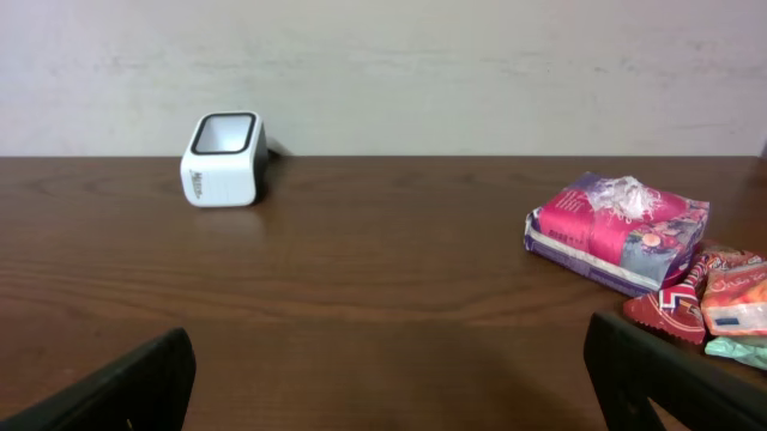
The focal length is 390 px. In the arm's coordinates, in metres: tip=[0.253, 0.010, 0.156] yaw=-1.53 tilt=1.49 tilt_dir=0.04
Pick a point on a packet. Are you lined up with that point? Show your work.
Packet: pixel (617, 232)
Where the gripper would land if it went straight down: below the image
Gap right in the image ≈ 0.201 m
Gap up in the image ≈ 0.217 m
Image right, in the arm's axes = (cos(yaw), sin(yaw)) = (cos(-1.53), sin(-1.53)) = (0.041, -0.999)
Image up, in the arm's axes = (-sin(yaw), cos(yaw)) = (0.999, 0.041)
Move = gap right × image right + gap up × image up = 0.201 × (0.041, -0.999) + 0.217 × (0.999, 0.041) = (0.225, -0.192) m
Goal = tip + move = (0.253, 0.010) + (0.225, -0.192) = (0.478, -0.182) m
Length of the move = √(0.225² + (-0.192)²) = 0.296 m
Lined up (within 0.02 m)? 0.296 ≥ 0.02, so no
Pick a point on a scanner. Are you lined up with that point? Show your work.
Scanner: pixel (223, 159)
Where the gripper would land if it went straight down: below the image
Gap right in the image ≈ -0.189 m
Gap up in the image ≈ 0.364 m
Image right, in the arm's axes = (cos(yaw), sin(yaw)) = (cos(-1.53), sin(-1.53)) = (0.041, -0.999)
Image up, in the arm's axes = (-sin(yaw), cos(yaw)) = (0.999, 0.041)
Move = gap right × image right + gap up × image up = -0.189 × (0.041, -0.999) + 0.364 × (0.999, 0.041) = (0.356, 0.204) m
Goal = tip + move = (0.253, 0.010) + (0.356, 0.204) = (0.609, 0.214) m
Length of the move = √(0.356² + 0.204²) = 0.410 m
Lined up (within 0.02 m)? 0.410 ≥ 0.02, so no
